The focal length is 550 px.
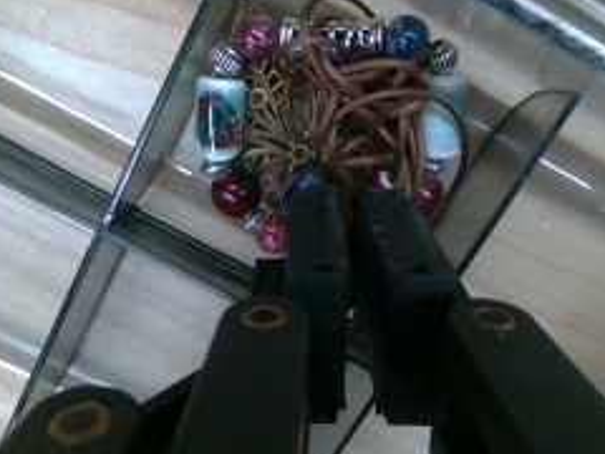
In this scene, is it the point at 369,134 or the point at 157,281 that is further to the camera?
the point at 157,281

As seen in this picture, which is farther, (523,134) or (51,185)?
(51,185)

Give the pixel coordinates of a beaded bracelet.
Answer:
(323,114)

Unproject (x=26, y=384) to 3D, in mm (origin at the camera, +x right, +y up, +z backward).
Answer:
(-69, -39, -137)

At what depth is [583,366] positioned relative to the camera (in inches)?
5.12

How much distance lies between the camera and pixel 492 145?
11.2cm

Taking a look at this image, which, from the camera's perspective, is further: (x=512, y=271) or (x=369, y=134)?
(x=512, y=271)

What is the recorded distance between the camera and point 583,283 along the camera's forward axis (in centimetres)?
12.4

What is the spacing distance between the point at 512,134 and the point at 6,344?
12.6 centimetres

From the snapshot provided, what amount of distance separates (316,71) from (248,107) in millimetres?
15

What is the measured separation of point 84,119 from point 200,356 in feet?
0.200

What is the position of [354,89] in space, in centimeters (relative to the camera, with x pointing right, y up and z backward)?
(0.8, 2.3, -9.0)

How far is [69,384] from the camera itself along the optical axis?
0.136 meters

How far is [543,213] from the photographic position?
119mm

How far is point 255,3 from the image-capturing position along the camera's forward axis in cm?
10.7

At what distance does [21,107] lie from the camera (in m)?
0.116

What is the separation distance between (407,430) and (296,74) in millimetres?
92

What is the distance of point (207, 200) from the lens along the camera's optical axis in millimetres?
120
